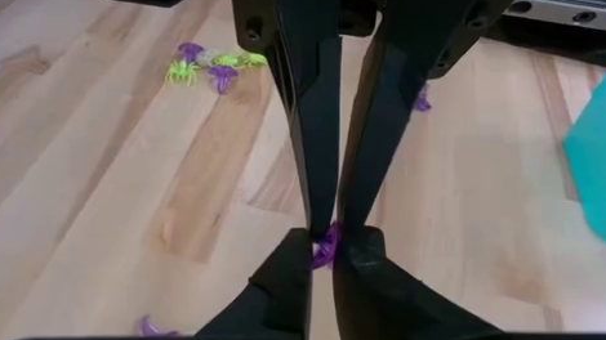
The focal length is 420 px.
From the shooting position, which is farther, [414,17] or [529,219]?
[529,219]

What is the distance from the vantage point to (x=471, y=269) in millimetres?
270

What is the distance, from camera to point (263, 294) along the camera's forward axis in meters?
0.069

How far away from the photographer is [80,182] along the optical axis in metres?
0.266

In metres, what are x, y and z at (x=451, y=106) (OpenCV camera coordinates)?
(0.131, -0.056, 0.373)

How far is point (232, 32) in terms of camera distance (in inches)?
15.54

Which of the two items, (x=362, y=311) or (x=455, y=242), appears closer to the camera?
(x=362, y=311)

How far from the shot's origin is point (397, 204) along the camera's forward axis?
29.4cm

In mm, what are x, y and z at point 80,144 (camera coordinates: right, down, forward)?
(-154, -17, 285)

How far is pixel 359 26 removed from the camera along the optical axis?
0.148 metres

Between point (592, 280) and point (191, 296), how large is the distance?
260mm

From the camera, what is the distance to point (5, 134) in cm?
28.1

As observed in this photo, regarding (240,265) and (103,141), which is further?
(103,141)

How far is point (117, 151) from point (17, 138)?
69 mm

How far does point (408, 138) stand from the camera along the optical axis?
1.111ft

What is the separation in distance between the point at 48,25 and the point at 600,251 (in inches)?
18.73

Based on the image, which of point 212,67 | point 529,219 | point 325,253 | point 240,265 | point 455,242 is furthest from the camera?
point 212,67

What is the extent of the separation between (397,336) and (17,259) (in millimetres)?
244

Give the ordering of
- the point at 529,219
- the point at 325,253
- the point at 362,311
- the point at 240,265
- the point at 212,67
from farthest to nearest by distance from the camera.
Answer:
the point at 212,67, the point at 529,219, the point at 240,265, the point at 325,253, the point at 362,311

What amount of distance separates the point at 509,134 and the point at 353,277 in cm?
32.9

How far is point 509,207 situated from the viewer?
12.14 inches

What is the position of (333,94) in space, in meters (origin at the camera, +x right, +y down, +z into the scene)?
(0.008, -0.019, 0.107)

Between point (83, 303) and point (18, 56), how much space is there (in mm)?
229
